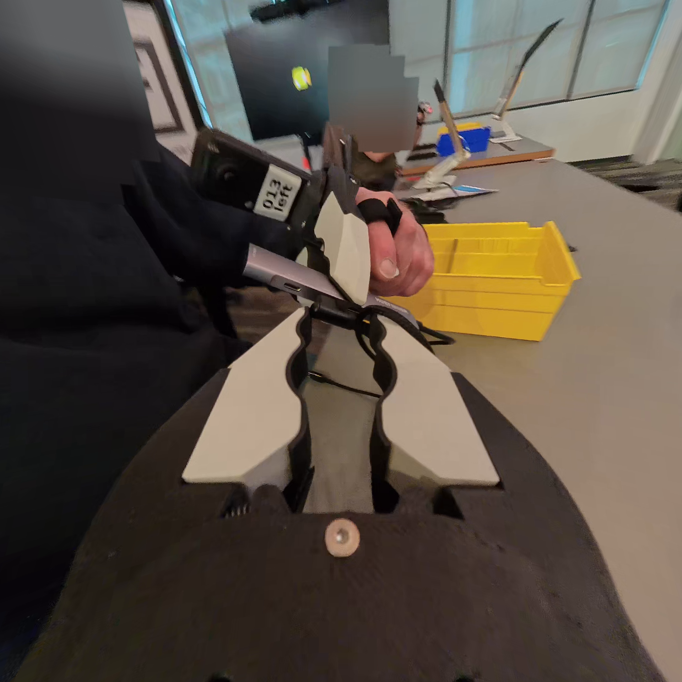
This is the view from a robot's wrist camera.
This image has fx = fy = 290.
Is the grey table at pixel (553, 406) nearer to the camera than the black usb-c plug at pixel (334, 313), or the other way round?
black usb-c plug
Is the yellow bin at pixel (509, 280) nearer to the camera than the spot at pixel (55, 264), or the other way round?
spot at pixel (55, 264)
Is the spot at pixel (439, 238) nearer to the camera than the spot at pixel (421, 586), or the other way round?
spot at pixel (421, 586)
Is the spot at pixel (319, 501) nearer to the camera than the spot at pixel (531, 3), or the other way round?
spot at pixel (319, 501)
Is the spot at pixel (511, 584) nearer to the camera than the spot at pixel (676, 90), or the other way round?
spot at pixel (511, 584)
